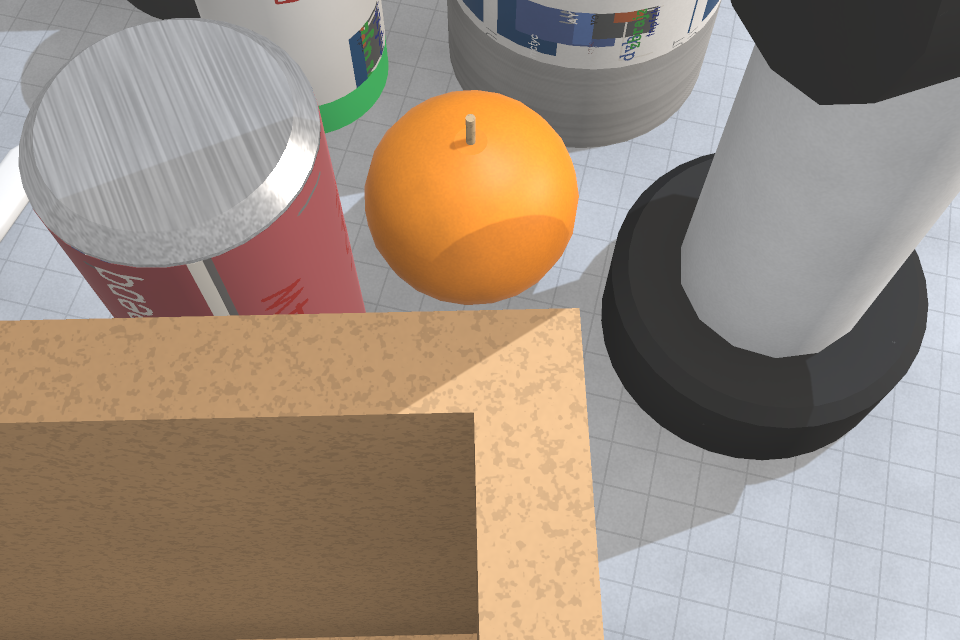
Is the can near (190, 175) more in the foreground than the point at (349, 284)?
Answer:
yep
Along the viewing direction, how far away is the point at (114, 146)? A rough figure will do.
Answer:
176 millimetres
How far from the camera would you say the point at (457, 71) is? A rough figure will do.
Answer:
344 millimetres
